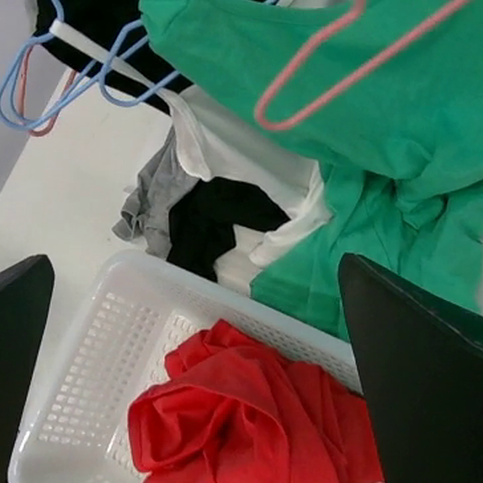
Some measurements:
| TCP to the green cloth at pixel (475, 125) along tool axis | 21.3 centimeters |
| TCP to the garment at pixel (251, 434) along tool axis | 2.9 centimeters |
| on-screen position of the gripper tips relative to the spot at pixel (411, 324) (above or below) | above |
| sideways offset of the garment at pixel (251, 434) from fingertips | 4.0 centimeters to the right |
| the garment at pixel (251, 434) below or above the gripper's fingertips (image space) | below |
